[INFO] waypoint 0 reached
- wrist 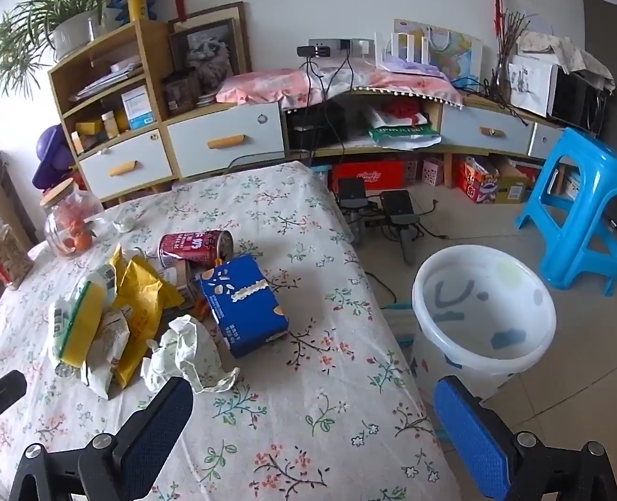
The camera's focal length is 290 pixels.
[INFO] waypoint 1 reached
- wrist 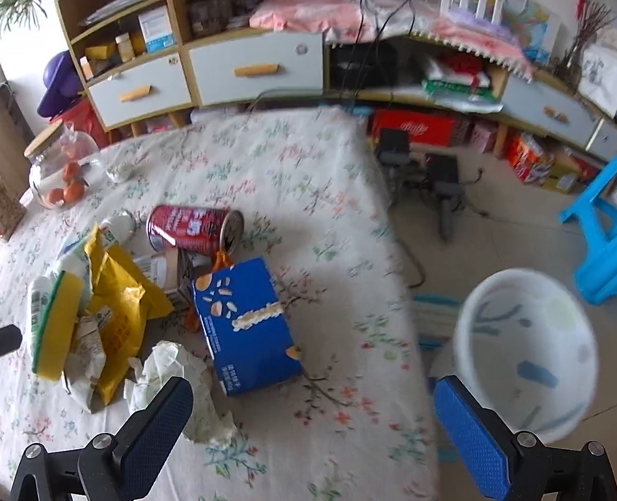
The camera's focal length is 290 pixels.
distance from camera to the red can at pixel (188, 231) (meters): 0.237
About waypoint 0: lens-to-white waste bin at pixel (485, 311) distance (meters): 0.396
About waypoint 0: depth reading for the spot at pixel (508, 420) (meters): 0.413
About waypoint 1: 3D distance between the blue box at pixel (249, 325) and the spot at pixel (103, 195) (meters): 0.343
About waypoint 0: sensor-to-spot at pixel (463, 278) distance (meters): 0.383
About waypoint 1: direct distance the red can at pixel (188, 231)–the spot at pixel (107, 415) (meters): 0.183
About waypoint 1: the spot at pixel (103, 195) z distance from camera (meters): 0.355
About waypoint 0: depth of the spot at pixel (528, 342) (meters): 0.291
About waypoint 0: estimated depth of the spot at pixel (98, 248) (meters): 0.423
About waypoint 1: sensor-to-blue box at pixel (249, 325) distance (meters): 0.195
